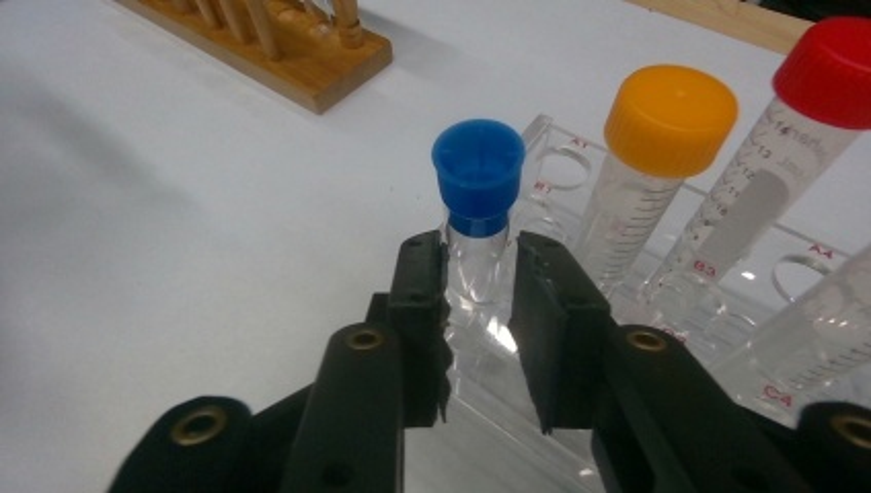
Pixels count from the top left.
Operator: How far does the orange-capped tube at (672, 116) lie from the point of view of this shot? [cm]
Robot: 7.7 cm
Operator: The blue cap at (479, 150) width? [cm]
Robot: 1.2 cm
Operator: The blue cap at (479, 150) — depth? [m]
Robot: 0.066 m
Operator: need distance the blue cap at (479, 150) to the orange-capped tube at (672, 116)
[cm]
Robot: 3.8 cm
